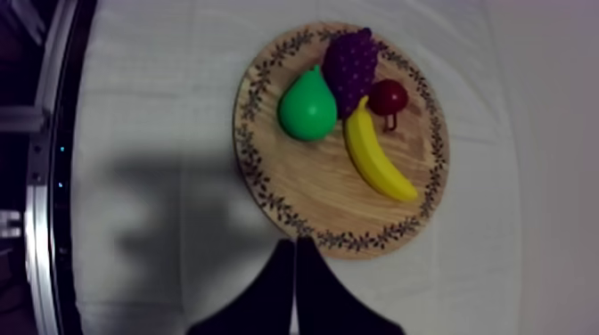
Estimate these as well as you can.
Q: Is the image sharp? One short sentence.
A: No, the image looks soft and a bit blurry.
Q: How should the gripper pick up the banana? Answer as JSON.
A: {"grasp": "close the fingers across its narrow width near the middle", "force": "gentle"}
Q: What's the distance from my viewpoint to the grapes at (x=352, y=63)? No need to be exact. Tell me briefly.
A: 39cm or so.
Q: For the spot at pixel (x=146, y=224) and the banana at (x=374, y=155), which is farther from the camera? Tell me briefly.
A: The banana at (x=374, y=155) is the more distant one.
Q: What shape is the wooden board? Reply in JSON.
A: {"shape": "round"}
